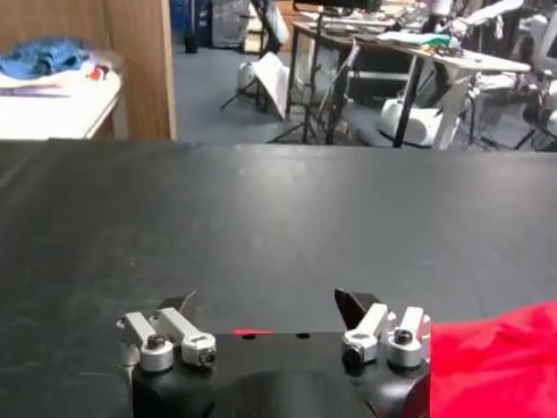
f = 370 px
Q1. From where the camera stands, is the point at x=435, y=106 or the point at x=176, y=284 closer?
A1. the point at x=176, y=284

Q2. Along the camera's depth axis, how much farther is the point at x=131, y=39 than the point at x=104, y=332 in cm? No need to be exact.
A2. 78 centimetres

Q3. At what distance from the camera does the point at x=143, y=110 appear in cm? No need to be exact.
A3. 107 centimetres

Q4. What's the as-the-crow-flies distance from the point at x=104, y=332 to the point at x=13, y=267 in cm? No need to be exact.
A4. 12 centimetres

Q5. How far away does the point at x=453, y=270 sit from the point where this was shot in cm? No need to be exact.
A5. 39 centimetres

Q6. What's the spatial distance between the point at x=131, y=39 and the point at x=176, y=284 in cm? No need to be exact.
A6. 97 centimetres

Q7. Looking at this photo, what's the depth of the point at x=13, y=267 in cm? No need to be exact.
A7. 31 centimetres

